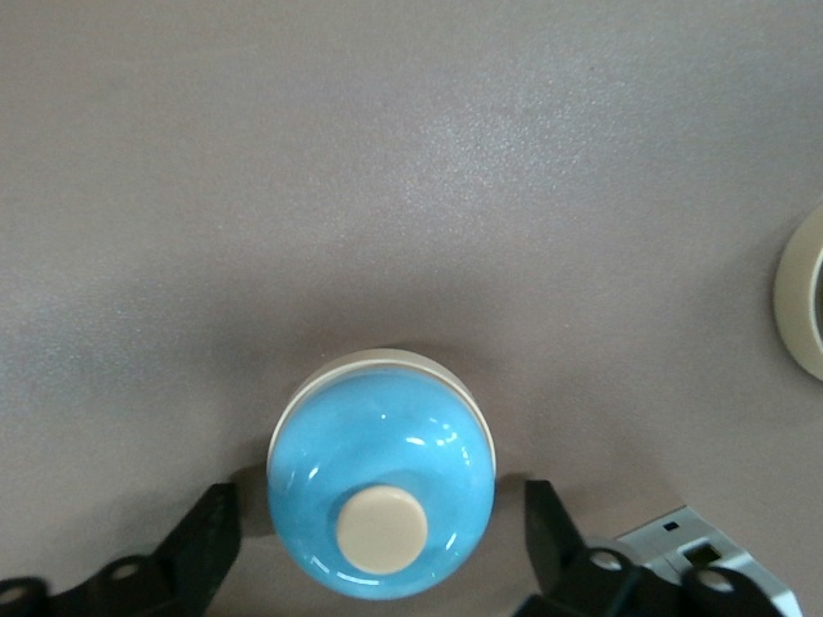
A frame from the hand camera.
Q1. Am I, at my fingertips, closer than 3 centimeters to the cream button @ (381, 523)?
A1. no

